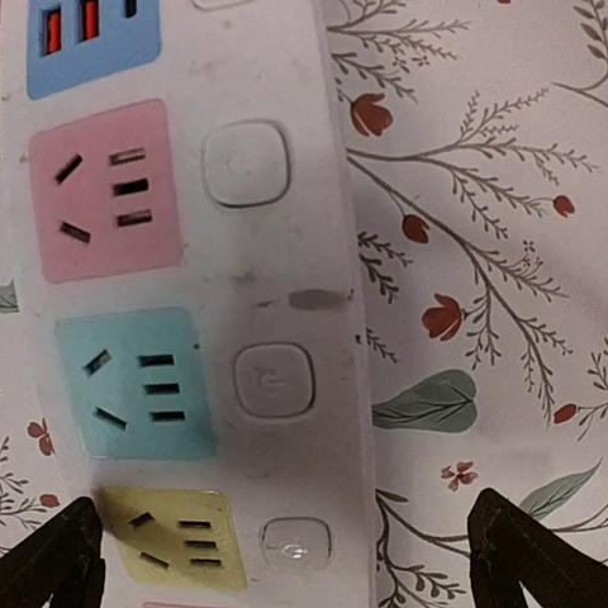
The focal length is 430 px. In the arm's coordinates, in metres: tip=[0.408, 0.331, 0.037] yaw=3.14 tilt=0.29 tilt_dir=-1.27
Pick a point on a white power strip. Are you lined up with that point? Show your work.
White power strip: at (278, 291)
Going straight down, the gripper lands at: (284, 524)
Error right in the picture: about 0.000 m
Error up in the picture: about 0.056 m
Picture right, in the arm's axes = (cos(yaw), sin(yaw)) = (cos(3.14), sin(3.14)) = (-1.000, 0.002)
Picture up, in the arm's axes = (-sin(yaw), cos(yaw)) = (-0.002, -1.000)
Move = error right * picture right + error up * picture up = 0.000 * (-1.000, 0.002) + 0.056 * (-0.002, -1.000) = (0.000, -0.056) m
Target = tip + move = (0.408, 0.331) + (0.000, -0.056) = (0.408, 0.275) m
Length of the move = sqrt(0.000^2 + (-0.056)^2) = 0.056 m
Lined up (within 0.02 m)? 0.056 >= 0.02, so no
